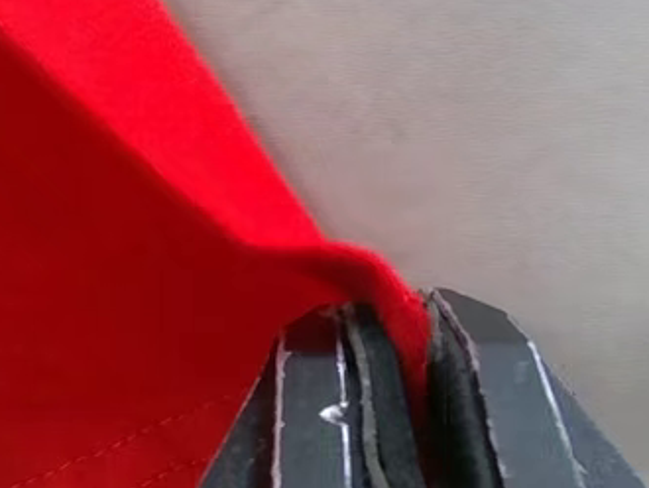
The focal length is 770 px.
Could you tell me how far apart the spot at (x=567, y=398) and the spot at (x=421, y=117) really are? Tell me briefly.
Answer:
Approximately 0.048m.
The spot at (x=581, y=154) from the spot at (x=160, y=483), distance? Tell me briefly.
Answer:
~0.073m
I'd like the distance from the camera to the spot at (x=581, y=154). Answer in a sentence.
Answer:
The depth is 0.106m.
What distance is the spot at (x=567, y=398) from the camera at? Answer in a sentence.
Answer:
It's 0.071m away.
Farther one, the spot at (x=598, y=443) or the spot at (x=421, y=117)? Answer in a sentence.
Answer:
The spot at (x=421, y=117) sits farther back.
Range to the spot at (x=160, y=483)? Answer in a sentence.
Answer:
The depth is 0.104m.
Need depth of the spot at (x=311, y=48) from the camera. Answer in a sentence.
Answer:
It's about 0.107m away.
